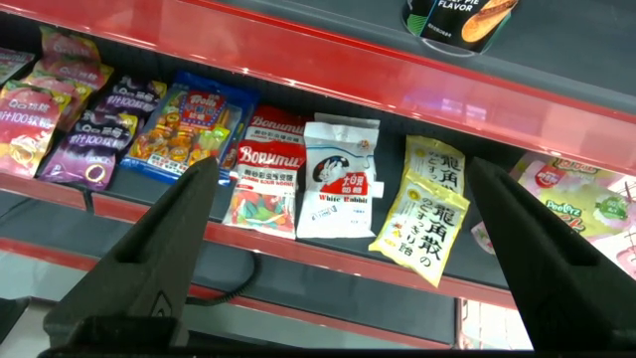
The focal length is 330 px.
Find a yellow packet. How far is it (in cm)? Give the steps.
Pixel: (427, 213)
Edge pixels: (389, 211), (453, 242)
Apparent size = sqrt((453 - 389)^2 + (242 - 211)^2) = 71 px
True size ≈ 12.8 cm
Distance = focal length * true size / apparent size = 330 * 12.8 / 71 = 59.5 cm
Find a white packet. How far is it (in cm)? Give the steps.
Pixel: (341, 144)
Edge pixels: (335, 237), (339, 125)
Apparent size = sqrt((339 - 335)^2 + (237 - 125)^2) = 112 px
True size ≈ 21.5 cm
Distance = focal length * true size / apparent size = 330 * 21.5 / 112 = 63.3 cm
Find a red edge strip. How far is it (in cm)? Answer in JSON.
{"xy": [70, 260], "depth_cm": 89.8}
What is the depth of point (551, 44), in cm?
29.2
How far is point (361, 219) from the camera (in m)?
0.590
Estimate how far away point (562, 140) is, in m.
0.303
